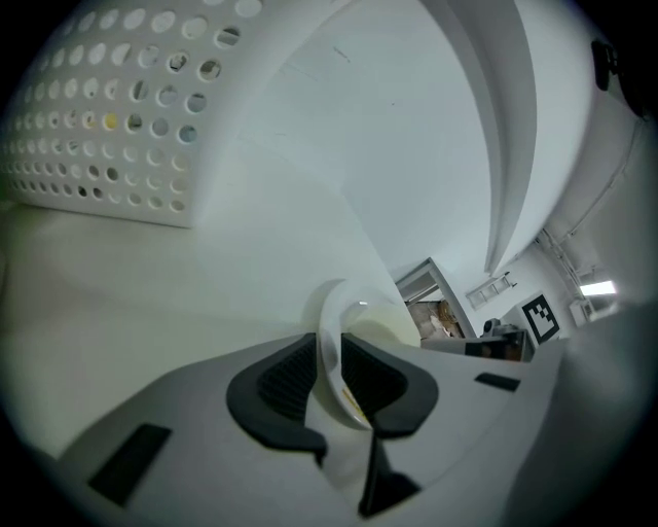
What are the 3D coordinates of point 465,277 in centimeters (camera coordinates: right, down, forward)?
(229.9, 31.3, 210.0)

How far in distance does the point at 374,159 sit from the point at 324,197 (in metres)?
0.217

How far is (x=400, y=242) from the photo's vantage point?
777mm

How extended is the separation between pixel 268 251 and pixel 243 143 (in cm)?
28.1

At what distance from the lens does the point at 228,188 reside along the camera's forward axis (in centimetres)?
16.0

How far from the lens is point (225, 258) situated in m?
0.116

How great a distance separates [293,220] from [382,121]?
373mm

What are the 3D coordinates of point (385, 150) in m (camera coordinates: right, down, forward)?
(0.164, -0.312, 0.381)

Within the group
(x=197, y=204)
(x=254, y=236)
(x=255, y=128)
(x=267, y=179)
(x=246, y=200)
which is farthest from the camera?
(x=255, y=128)

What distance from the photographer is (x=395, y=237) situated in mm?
730

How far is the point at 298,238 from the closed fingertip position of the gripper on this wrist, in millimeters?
123

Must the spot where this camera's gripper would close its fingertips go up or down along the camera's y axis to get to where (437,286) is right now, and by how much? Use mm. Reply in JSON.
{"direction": "down", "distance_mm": 286}

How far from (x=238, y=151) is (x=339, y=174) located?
27.9 centimetres

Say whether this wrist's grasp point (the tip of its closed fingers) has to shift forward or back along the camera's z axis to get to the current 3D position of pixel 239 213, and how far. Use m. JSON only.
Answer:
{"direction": "forward", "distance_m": 0.043}

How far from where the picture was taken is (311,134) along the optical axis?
1.019 feet

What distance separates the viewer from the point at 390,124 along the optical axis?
0.319 metres

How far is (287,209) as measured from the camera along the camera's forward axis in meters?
0.215

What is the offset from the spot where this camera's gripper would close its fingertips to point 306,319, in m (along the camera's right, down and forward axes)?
(-0.027, 0.000, 0.021)

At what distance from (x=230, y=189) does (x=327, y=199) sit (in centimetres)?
21.7

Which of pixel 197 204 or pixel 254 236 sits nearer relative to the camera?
pixel 197 204

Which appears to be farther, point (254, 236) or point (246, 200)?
point (246, 200)

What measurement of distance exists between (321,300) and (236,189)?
0.169m

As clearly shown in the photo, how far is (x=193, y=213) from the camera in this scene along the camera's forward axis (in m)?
0.095

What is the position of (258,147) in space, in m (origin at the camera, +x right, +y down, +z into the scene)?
(-0.156, -0.250, 0.289)

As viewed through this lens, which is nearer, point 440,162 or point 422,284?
point 440,162

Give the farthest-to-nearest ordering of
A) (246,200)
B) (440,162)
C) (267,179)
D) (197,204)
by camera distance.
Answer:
(440,162), (267,179), (246,200), (197,204)

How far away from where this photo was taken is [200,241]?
108mm
